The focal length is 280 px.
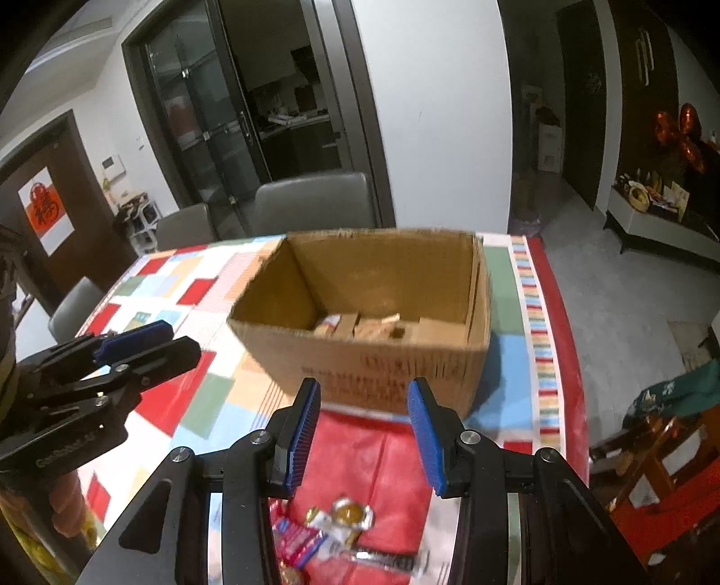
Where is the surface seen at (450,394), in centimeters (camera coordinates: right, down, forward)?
(7.6, 7.4, 22.8)

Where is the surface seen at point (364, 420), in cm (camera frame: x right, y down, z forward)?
(0.0, 13.1, 31.2)

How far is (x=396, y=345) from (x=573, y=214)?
2.539 meters

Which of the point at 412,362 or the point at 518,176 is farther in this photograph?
the point at 518,176

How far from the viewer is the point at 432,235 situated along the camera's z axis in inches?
11.11

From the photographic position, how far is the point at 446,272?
31.2cm

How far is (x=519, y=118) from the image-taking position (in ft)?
7.455

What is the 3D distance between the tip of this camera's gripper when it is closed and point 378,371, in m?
0.101

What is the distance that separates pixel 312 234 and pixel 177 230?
83.5 centimetres

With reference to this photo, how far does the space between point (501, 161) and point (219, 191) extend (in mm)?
1767

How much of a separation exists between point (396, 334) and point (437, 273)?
0.355 ft

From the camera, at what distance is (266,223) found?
0.740 meters

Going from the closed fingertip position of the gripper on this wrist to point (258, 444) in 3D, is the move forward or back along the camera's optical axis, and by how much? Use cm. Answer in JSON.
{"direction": "back", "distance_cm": 5.6}

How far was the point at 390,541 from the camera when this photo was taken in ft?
0.678

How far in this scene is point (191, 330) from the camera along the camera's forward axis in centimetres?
49.1

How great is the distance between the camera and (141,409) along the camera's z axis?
368mm

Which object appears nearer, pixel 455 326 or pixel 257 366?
pixel 455 326

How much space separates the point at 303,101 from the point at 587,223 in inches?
143.75

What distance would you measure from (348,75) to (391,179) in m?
0.589

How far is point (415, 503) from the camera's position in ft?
0.762

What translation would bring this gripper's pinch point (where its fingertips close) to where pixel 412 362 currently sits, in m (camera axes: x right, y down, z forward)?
(0.035, 0.003, 0.074)

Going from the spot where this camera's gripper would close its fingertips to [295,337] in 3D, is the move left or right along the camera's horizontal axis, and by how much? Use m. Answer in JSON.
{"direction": "left", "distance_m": 0.057}

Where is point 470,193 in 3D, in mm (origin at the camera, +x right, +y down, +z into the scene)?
(514, -564, 1192)

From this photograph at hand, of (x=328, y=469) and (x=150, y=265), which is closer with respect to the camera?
(x=328, y=469)

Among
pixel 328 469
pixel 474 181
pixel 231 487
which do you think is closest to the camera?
pixel 231 487

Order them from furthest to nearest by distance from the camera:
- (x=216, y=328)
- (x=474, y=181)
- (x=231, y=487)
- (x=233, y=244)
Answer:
(x=474, y=181), (x=233, y=244), (x=216, y=328), (x=231, y=487)

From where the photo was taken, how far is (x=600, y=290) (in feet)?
4.006
